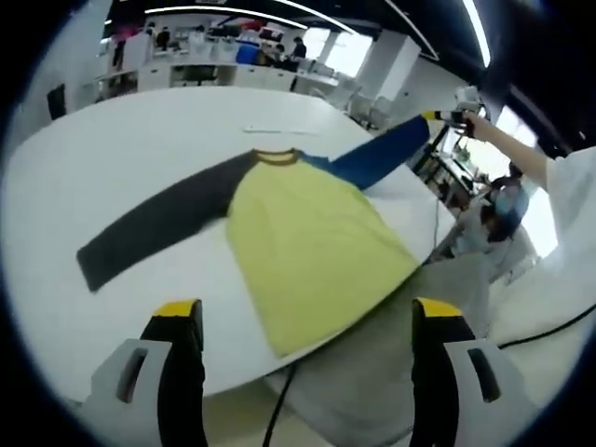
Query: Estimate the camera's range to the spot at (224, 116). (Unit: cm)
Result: 58.4 centimeters
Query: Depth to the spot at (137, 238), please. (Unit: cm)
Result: 22.7 centimeters
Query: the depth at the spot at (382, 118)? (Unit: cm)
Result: 315.2 centimeters
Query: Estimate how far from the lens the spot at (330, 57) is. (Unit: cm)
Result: 489.4 centimeters
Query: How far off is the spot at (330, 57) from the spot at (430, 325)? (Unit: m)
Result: 7.248 meters
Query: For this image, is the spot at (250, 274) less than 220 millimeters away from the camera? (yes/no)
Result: No
